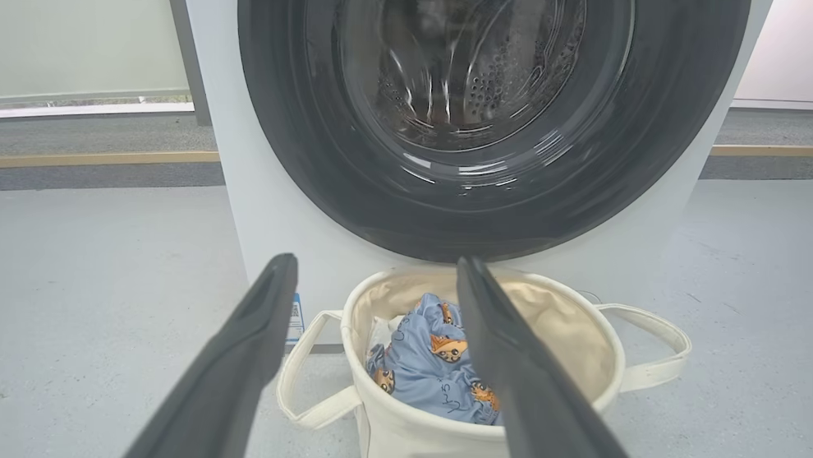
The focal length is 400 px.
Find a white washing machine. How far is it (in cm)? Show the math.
Position in the image: (472, 85)
Endpoints: (214, 125), (720, 125)
Size in the image = 720 - 214 = 506 px
Actual size: about 60.8 cm
Distance from the camera = focal length * actual size / size in the image = 400 * 60.8 / 506 = 48.1 cm
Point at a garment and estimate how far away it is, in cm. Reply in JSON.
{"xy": [420, 368], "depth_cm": 47.9}
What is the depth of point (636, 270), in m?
0.60
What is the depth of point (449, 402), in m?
0.45
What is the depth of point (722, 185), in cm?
126.0
